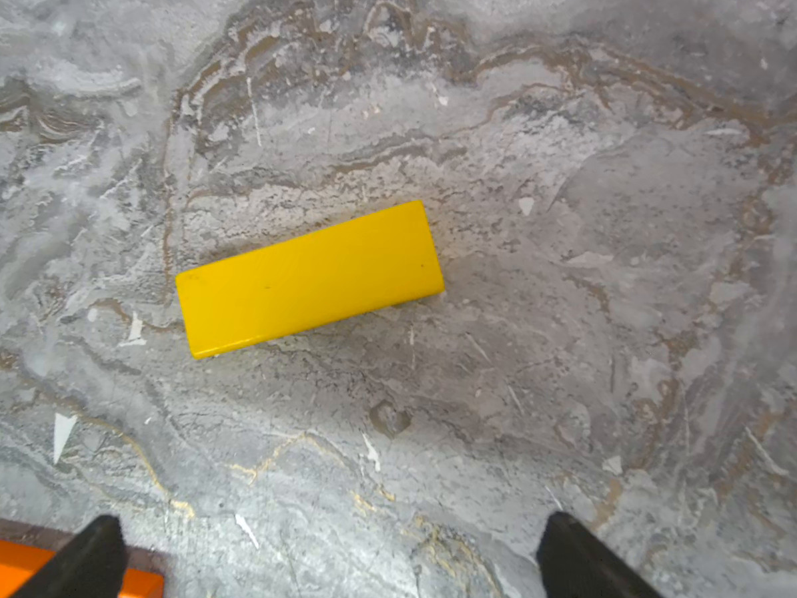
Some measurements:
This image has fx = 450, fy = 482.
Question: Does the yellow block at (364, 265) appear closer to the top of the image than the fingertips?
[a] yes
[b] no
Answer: [a]

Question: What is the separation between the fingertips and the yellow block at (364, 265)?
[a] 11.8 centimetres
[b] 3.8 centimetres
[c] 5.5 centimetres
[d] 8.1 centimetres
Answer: [d]

